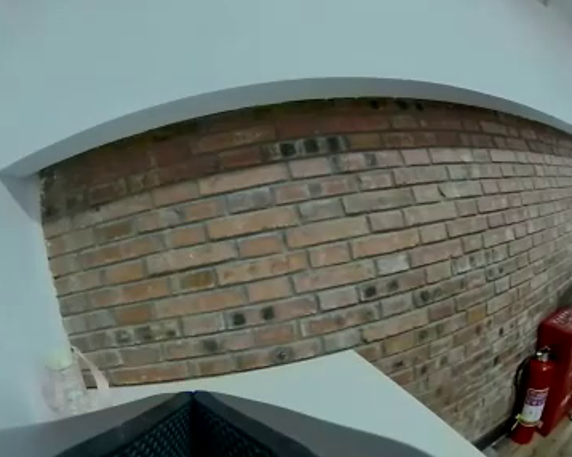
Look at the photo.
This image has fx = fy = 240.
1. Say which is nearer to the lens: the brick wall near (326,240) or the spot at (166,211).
the spot at (166,211)
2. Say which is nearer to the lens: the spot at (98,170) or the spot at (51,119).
the spot at (51,119)
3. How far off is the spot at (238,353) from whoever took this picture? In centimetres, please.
approx. 56.4cm
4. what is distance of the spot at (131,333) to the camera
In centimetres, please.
approx. 49.3cm
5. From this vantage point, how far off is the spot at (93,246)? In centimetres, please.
approx. 49.5cm
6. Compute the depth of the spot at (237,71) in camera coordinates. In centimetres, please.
approx. 49.4cm
